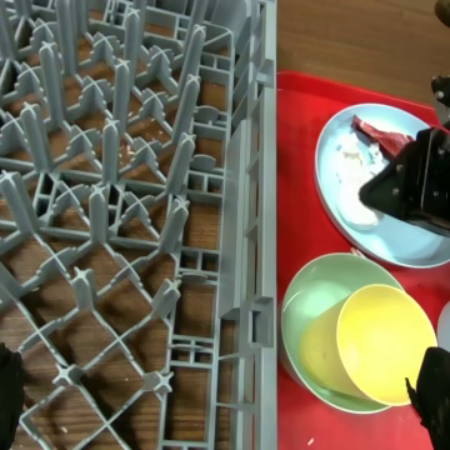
Please provide the camera-relative position of the yellow cup as an (x, y, z) triple in inches, using the convention x right, y down, z forward. 4.5, 3.6, 12.6
